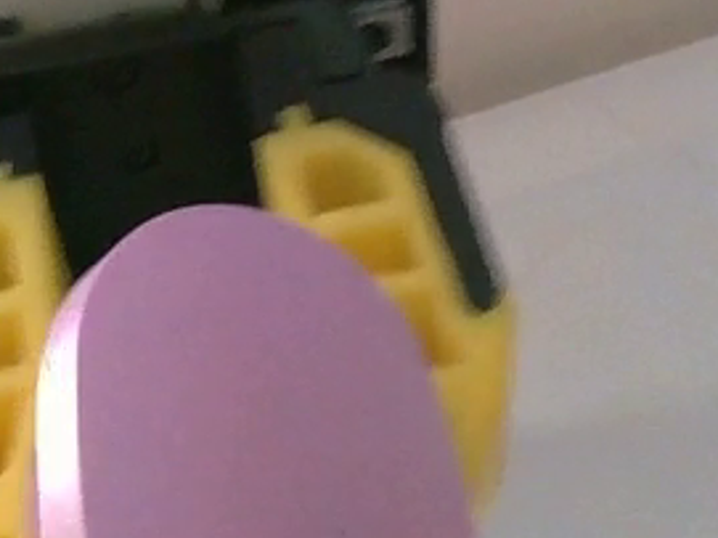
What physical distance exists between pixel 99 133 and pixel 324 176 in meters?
0.039

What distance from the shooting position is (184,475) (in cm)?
8.4

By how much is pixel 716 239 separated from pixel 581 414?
0.150m

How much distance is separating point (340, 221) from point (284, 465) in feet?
0.182

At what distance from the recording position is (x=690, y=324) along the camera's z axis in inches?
22.10

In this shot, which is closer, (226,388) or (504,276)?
(226,388)

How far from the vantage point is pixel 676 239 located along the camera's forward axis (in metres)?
0.618

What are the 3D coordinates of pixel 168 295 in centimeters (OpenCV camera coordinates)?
(-1.7, 0.2, 9.2)

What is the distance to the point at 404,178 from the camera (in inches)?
5.59

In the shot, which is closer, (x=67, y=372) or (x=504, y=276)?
(x=67, y=372)

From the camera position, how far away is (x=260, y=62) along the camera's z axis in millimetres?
156

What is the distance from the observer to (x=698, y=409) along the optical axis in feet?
1.689

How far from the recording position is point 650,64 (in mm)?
779

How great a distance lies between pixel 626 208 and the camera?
655mm

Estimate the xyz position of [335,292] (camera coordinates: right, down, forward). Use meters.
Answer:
(-0.002, 0.002, 0.101)

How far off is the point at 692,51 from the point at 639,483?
1.334 feet

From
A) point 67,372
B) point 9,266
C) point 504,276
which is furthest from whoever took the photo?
point 504,276

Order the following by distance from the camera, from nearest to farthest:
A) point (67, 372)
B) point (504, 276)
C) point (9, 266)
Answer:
1. point (67, 372)
2. point (9, 266)
3. point (504, 276)

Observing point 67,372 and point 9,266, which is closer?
point 67,372

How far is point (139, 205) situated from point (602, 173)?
565mm

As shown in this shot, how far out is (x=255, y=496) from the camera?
0.282 feet

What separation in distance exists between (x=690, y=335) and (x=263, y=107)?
1.477 ft

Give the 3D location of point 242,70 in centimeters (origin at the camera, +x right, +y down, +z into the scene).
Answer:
(-1.8, -3.1, 15.8)
